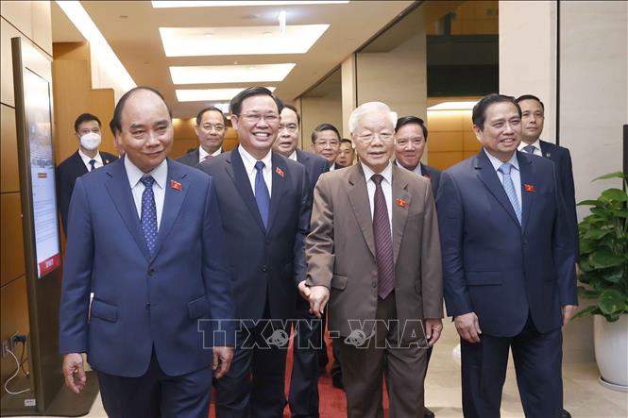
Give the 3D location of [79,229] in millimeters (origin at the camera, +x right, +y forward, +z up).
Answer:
(-908, 2482, -81)

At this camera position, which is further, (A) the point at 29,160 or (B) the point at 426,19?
(B) the point at 426,19

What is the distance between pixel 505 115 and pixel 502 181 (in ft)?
1.11

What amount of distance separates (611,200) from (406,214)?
251cm

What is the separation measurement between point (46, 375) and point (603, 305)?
3.99m

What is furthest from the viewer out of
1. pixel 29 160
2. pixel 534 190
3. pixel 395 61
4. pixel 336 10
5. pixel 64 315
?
pixel 395 61

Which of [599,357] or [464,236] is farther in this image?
[599,357]

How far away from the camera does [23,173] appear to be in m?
4.17

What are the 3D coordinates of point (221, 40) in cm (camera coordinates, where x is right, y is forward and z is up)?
(-182, 1259, 332)

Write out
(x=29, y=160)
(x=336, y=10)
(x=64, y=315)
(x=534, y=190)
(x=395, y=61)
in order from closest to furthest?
(x=64, y=315)
(x=534, y=190)
(x=29, y=160)
(x=336, y=10)
(x=395, y=61)

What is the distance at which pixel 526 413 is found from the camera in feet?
10.9

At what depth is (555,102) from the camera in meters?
5.38

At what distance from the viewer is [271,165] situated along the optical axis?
11.2ft

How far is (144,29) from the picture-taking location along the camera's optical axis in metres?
10.3

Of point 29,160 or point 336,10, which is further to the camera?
point 336,10

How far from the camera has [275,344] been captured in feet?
11.2

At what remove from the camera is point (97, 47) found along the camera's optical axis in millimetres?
11156

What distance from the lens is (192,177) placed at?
2643 millimetres

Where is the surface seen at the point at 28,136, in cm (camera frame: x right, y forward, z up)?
(-190, 426, 48)

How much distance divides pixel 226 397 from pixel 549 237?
1.83 metres

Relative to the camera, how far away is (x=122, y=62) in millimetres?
13328

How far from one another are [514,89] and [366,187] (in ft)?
11.1

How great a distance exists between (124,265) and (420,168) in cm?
269
